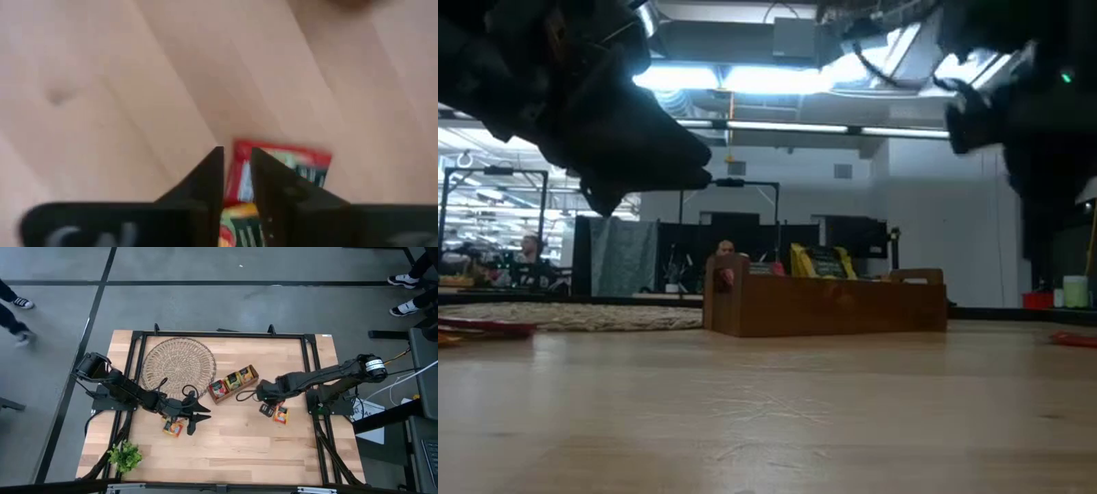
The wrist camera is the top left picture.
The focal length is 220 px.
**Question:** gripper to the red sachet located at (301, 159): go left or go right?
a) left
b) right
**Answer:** b)

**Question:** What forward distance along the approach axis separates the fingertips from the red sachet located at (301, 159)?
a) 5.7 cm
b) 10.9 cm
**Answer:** a)

